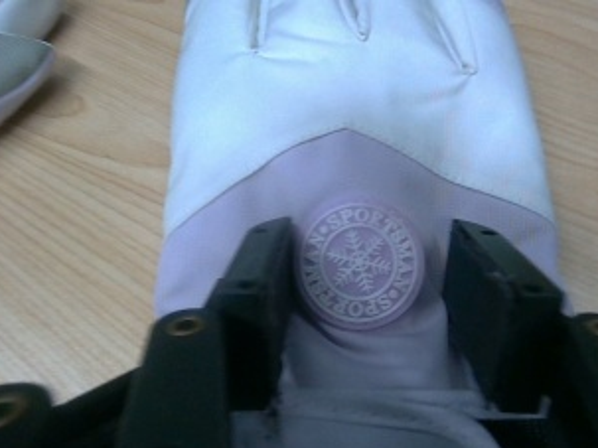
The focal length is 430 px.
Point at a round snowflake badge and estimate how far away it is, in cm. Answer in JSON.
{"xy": [362, 265], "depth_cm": 9.0}
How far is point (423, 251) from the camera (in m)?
0.090
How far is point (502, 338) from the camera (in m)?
0.070
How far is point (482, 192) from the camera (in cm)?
10.1
